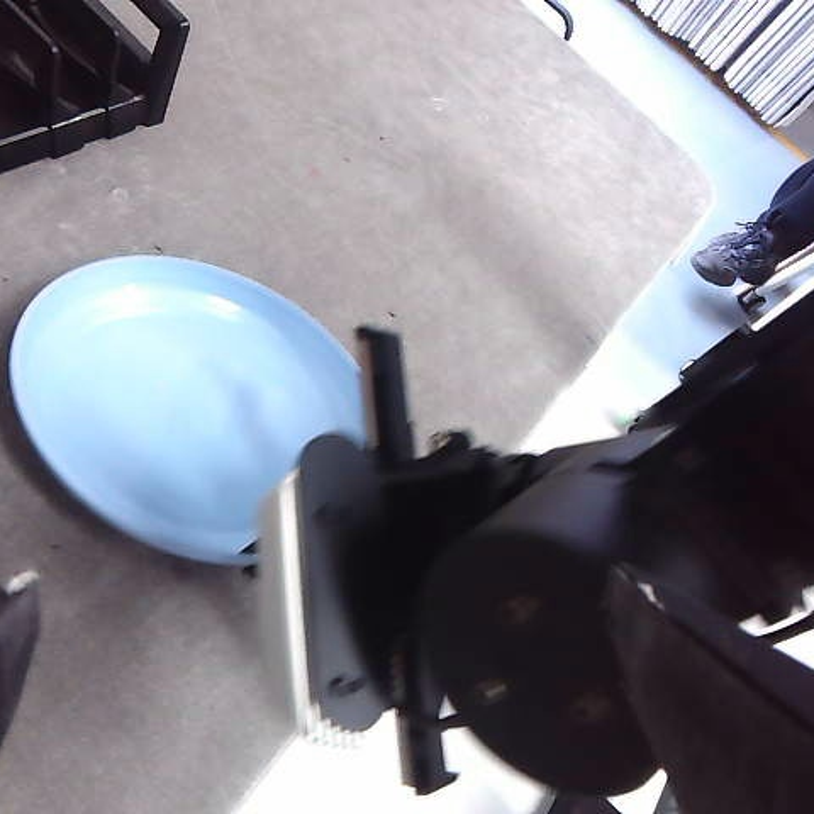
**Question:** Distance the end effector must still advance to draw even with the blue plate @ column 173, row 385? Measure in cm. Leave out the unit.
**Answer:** 30.5

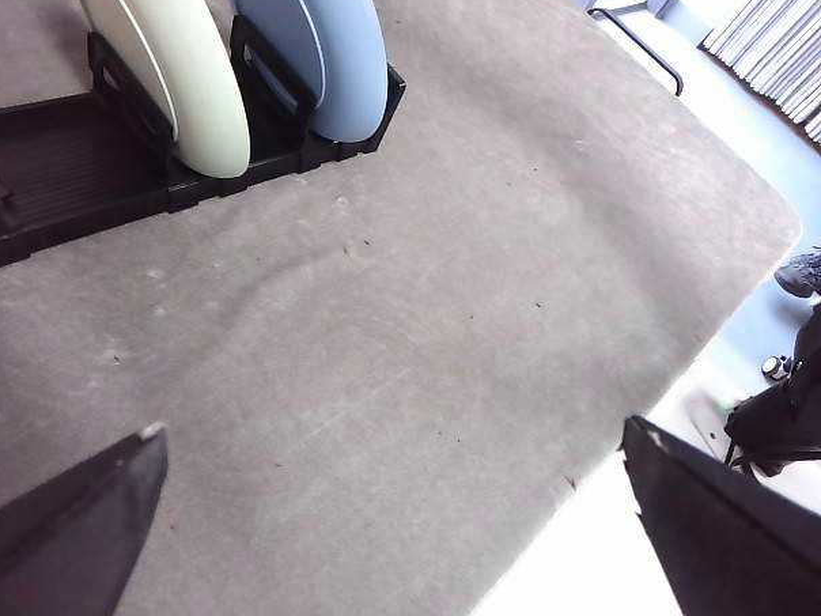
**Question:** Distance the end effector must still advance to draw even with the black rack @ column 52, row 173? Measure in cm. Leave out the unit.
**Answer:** 33.6

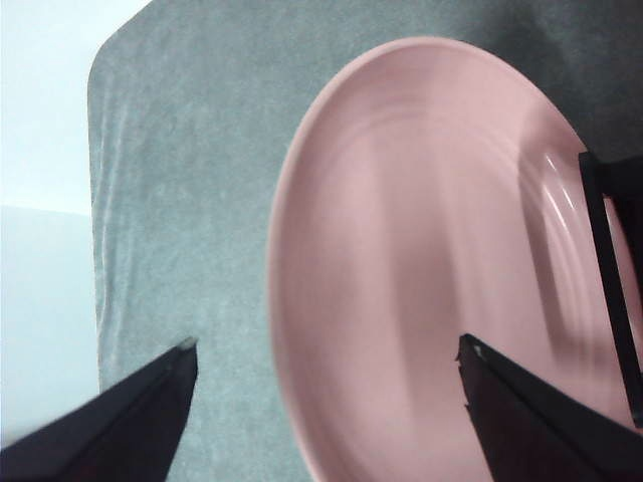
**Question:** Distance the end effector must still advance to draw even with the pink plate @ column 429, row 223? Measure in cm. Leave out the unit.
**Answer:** 9.5

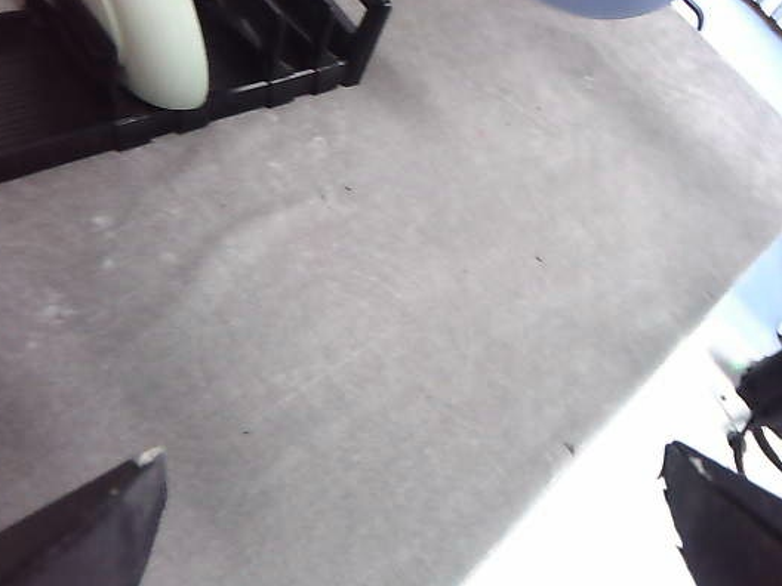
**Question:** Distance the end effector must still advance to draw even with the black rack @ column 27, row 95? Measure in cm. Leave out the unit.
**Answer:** 34.1

